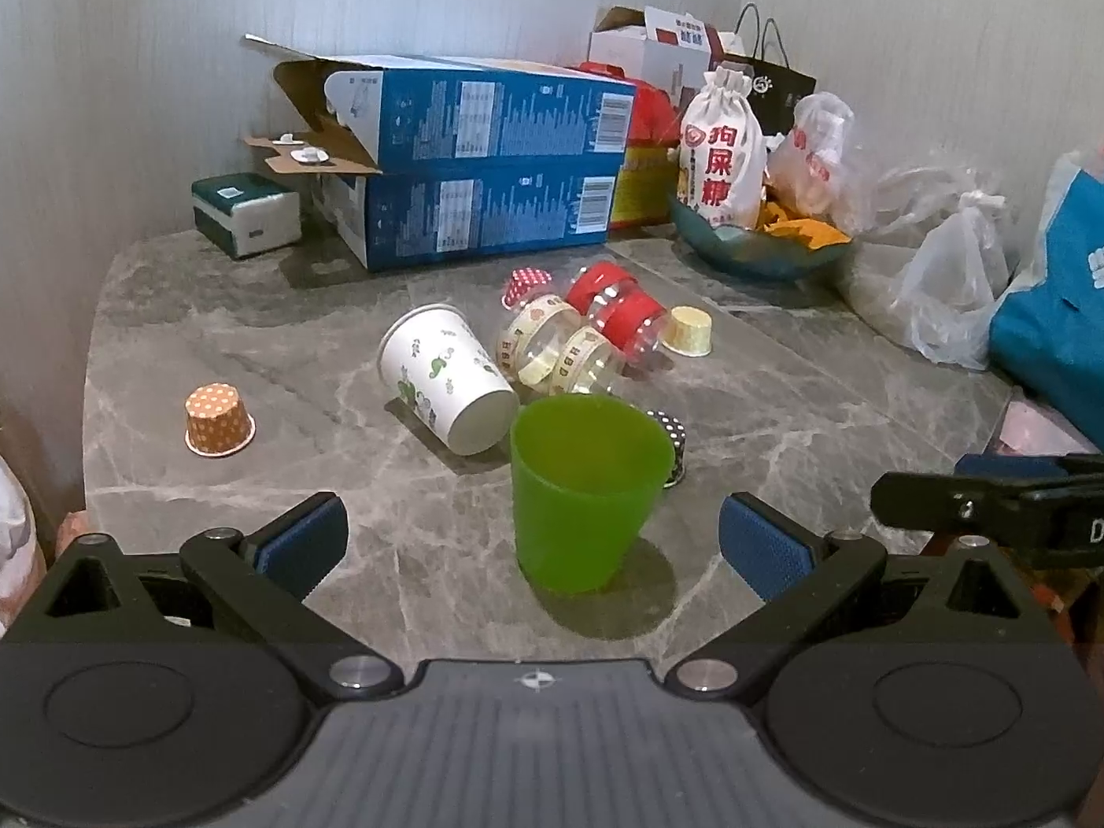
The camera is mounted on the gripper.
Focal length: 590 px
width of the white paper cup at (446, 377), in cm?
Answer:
5.7 centimetres
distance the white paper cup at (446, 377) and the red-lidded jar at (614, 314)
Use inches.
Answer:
6.3 inches
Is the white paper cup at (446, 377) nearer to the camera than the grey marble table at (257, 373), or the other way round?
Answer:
the white paper cup
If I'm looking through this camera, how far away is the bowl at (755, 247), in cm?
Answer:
59.9 centimetres
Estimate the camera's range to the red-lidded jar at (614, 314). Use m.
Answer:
0.441 metres
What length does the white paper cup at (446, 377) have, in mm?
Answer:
98 millimetres
